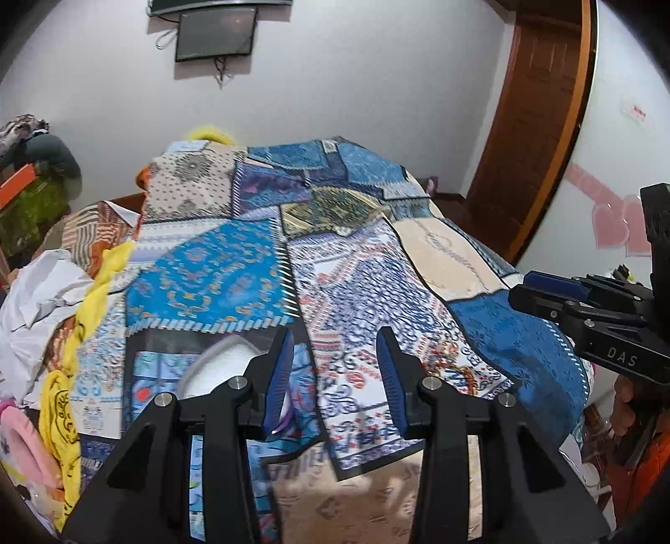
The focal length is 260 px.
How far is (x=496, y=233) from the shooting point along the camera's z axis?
1779 millimetres

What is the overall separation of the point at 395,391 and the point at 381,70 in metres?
1.72

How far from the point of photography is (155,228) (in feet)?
1.53

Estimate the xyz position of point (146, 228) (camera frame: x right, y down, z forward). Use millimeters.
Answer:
(-426, -93, 460)

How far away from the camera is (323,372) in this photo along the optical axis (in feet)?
0.71

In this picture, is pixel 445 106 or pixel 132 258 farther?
pixel 445 106

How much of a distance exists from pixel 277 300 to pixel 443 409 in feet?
0.86

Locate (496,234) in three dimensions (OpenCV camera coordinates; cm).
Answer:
(130.7, -28.3, 178.7)

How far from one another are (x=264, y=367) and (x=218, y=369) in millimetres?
153

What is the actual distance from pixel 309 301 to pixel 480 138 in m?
2.31

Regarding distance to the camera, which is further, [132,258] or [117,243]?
[117,243]

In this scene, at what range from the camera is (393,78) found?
1269 millimetres

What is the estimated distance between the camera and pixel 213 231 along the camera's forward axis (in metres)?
0.39

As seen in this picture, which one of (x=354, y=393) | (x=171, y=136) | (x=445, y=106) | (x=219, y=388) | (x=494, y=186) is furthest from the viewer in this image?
(x=494, y=186)

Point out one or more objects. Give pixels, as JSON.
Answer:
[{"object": "dark screen", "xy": [215, 33]}, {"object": "wooden door", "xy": [532, 104]}]

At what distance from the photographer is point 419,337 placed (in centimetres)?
24.0

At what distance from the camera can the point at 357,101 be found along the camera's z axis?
1332mm

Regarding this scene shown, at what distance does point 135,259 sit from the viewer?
0.41 m
